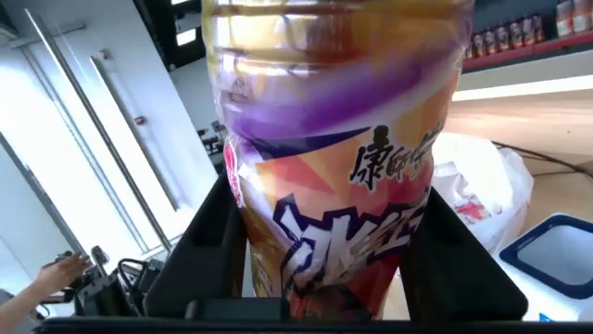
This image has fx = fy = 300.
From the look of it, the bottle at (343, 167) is 2.6 inches from the camera.
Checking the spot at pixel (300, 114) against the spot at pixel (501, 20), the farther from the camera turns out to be the spot at pixel (501, 20).
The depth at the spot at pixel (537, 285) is 11.6 inches.
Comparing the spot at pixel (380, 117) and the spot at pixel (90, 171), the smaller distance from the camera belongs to the spot at pixel (380, 117).
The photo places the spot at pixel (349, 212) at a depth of 2.9 inches.
